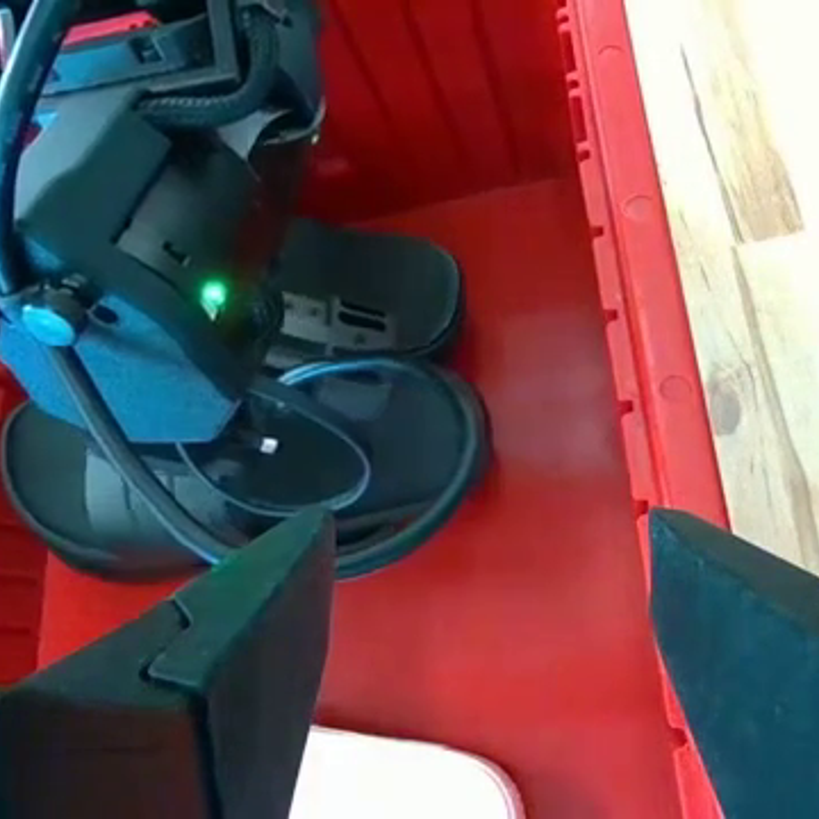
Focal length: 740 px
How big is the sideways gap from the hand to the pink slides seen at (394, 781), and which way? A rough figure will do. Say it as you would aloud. three centimetres left
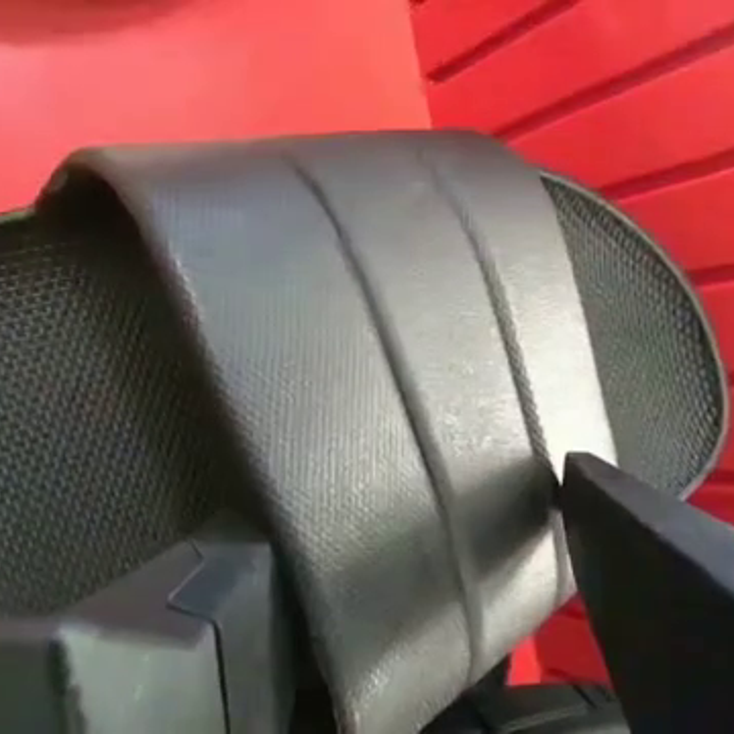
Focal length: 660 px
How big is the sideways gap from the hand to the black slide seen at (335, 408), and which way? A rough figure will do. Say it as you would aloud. two centimetres left
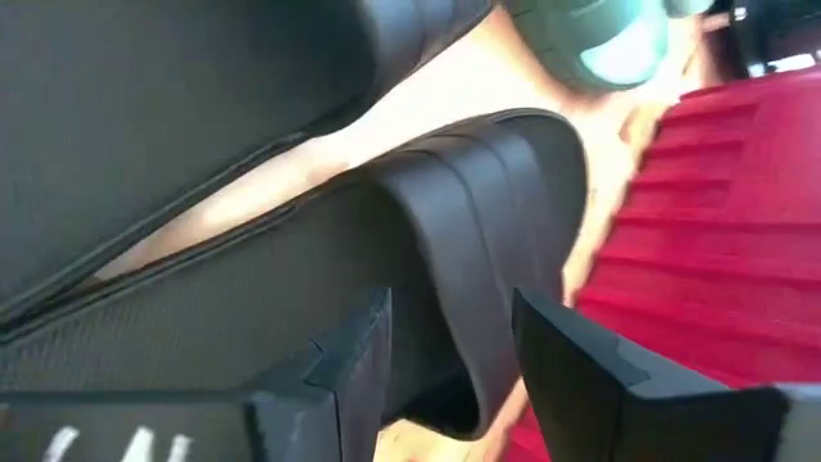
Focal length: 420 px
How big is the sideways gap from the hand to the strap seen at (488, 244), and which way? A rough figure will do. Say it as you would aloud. one centimetre right
